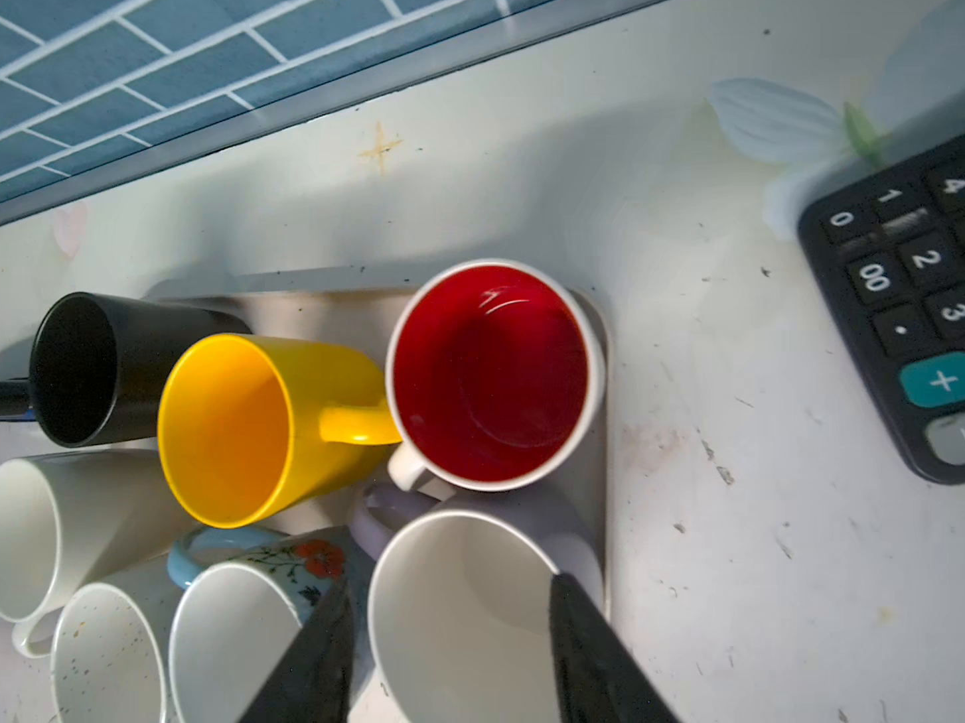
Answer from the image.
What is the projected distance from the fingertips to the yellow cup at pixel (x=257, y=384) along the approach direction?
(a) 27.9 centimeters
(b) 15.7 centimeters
(b)

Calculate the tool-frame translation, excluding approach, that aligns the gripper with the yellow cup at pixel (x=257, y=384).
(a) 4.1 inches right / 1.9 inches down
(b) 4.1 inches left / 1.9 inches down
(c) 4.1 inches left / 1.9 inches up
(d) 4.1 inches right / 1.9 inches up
(b)

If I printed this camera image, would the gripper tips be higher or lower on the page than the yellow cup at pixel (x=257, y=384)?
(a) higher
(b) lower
(b)

